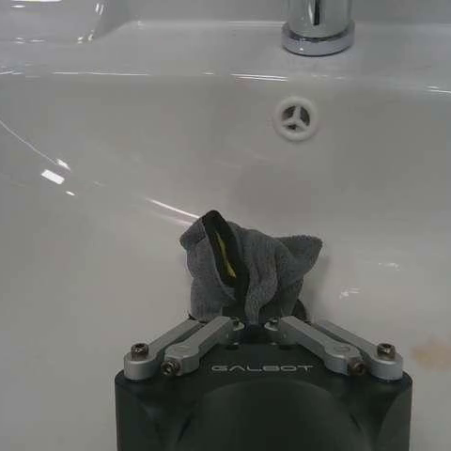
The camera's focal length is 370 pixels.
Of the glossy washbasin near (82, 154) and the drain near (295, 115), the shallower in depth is the drain.
